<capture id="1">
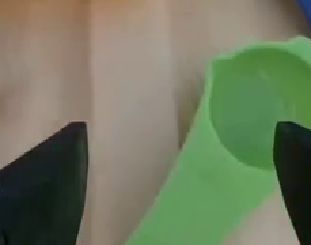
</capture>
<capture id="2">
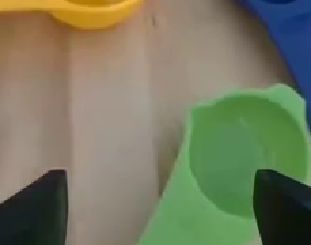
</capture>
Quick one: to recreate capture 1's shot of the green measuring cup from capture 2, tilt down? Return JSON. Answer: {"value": "yes"}
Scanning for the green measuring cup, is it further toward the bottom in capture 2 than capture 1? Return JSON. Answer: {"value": "yes"}
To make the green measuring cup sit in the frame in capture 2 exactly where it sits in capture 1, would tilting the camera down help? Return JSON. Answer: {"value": "yes"}
